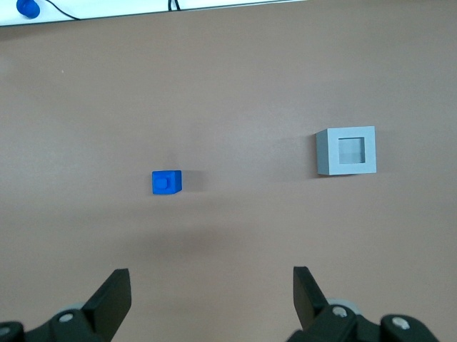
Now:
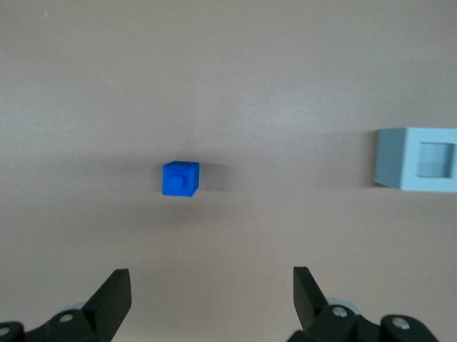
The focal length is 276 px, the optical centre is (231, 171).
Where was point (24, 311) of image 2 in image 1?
[48, 303]
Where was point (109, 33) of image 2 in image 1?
[108, 80]
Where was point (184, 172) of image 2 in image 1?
[168, 175]
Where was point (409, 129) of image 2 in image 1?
[328, 129]
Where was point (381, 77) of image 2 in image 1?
[312, 94]
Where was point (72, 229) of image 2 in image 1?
[85, 231]
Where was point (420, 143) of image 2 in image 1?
[338, 139]
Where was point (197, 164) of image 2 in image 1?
[179, 171]
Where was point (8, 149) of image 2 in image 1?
[35, 172]
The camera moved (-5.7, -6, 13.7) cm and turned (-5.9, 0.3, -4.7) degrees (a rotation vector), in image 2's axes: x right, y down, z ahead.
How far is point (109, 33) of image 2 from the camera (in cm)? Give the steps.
In image 1: (108, 80)
Lens distortion: small
Corrected for the turn = (108, 80) rotated by (5.9, -0.3, 4.7) degrees = (110, 37)
Shift in y = 37 − 33 = 4 px, too small to triangulate
Estimated depth ≈ 45.0 cm
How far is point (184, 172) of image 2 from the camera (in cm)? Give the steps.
In image 1: (168, 175)
Lens distortion: small
Corrected for the turn = (168, 175) rotated by (5.9, -0.3, 4.7) degrees = (167, 141)
Shift in y = 141 − 172 = -31 px
Pixels from centre = 141 − 171 = -30 px
Depth = (focal length × move down − pixels from centre × move ahead) ÷ shift = (276 × (-6) − (-30) × 13.7) ÷ (-31) = (-1656 − (-411)) ÷ (-31) = -1245 ÷ (-31) = 40.2 cm
